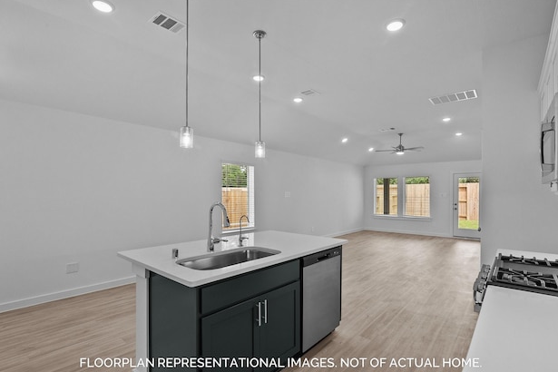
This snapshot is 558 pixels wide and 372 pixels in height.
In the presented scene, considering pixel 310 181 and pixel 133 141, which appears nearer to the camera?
pixel 133 141

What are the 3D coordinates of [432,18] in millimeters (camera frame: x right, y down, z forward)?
(1349, -1472, 2516)

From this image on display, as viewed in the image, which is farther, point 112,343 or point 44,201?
point 44,201

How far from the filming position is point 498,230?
10.2 ft

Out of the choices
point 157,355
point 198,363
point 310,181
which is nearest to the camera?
point 198,363

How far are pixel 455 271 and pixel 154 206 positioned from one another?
528cm

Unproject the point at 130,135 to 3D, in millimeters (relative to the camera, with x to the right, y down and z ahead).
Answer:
(-2253, -762, 4387)

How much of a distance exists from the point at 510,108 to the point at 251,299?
331 cm

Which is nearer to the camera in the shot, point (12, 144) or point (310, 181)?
point (12, 144)

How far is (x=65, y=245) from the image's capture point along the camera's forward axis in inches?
150

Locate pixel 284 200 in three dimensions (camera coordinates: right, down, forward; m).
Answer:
(0.14, 0.37, 7.06)

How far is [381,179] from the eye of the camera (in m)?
10.2

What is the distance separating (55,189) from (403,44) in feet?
14.7

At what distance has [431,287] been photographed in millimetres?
4240

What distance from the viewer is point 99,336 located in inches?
113

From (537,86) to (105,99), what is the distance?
4976 mm

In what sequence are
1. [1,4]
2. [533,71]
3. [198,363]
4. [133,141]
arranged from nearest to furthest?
1. [198,363]
2. [1,4]
3. [533,71]
4. [133,141]

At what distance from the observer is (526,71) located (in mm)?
2963

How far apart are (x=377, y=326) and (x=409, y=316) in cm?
50

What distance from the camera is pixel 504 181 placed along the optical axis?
3082 mm

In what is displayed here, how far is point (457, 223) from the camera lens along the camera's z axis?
8515 mm

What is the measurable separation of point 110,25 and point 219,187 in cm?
330

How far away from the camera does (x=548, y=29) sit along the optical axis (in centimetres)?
270
